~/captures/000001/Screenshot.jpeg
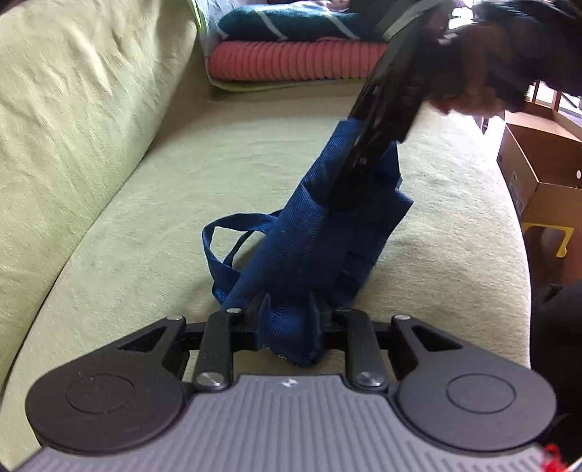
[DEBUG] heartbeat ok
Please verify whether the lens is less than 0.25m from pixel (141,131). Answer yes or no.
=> No
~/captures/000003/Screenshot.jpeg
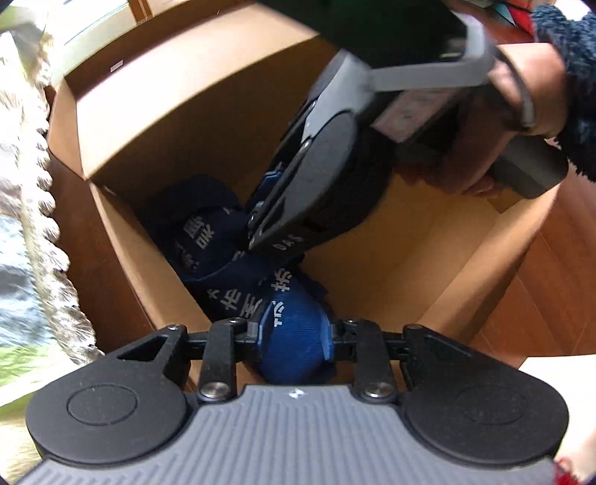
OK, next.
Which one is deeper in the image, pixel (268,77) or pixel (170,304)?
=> Pixel (268,77)
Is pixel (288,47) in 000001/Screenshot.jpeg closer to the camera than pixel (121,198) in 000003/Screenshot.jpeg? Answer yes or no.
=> No
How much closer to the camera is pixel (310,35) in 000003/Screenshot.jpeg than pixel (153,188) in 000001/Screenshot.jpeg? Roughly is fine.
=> 0.21m
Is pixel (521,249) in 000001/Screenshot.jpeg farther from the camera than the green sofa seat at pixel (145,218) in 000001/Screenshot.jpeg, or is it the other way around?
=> The green sofa seat at pixel (145,218) in 000001/Screenshot.jpeg
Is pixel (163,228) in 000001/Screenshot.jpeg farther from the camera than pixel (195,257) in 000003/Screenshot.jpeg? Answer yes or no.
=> Yes
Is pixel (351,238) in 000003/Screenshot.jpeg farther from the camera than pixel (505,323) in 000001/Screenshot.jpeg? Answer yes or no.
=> Yes
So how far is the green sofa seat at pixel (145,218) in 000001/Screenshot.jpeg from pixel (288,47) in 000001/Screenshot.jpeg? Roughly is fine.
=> About 0.54m
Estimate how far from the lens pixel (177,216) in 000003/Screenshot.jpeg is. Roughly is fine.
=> About 0.21m
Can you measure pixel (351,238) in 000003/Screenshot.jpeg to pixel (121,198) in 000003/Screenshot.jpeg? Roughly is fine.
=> About 0.21m
